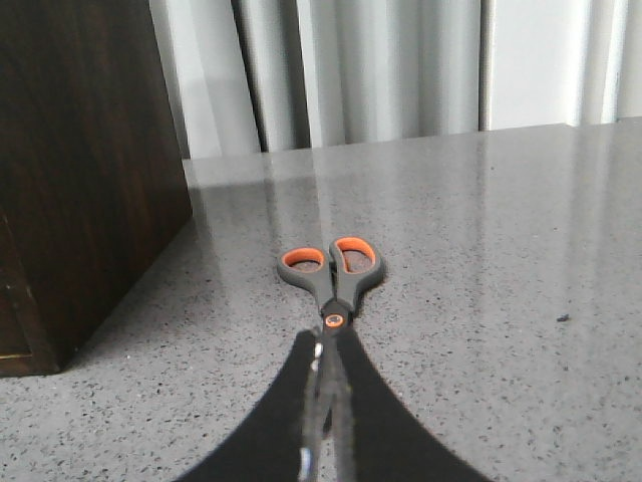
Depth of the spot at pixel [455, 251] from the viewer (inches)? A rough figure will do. about 15in
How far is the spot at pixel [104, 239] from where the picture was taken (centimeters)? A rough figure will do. about 34cm
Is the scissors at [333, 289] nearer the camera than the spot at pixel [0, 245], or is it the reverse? the spot at pixel [0, 245]
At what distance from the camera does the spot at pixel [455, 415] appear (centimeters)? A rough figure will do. about 23cm
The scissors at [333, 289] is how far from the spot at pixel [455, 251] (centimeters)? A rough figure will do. about 11cm
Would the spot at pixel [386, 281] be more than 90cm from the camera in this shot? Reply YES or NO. NO
